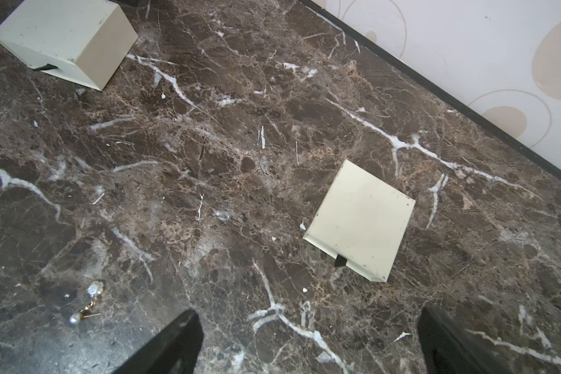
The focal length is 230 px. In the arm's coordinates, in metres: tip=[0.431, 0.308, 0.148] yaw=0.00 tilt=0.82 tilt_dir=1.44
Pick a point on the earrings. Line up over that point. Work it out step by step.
Earrings: pixel (88, 302)
Spot straight below the gripper: (291, 297)
Offset right in the picture: about -0.173 m
Offset up in the picture: about -0.004 m
Picture right, in the arm's axes = (cos(yaw), sin(yaw)) = (cos(0.00), sin(0.00)) = (1.000, 0.000)
Picture up, in the arm's axes = (-sin(yaw), cos(yaw)) = (0.000, 1.000)
Move = offset right * picture right + offset up * picture up = -0.173 * (1.000, 0.000) + (-0.004) * (0.000, 1.000) = (-0.173, -0.004) m
Target = tip + move = (0.431, 0.308) + (-0.173, -0.004) = (0.258, 0.304) m
Length of the move = sqrt((-0.173)^2 + (-0.004)^2) = 0.173 m
Lined up before the move (within 0.02 m)? 0.173 >= 0.02, so no
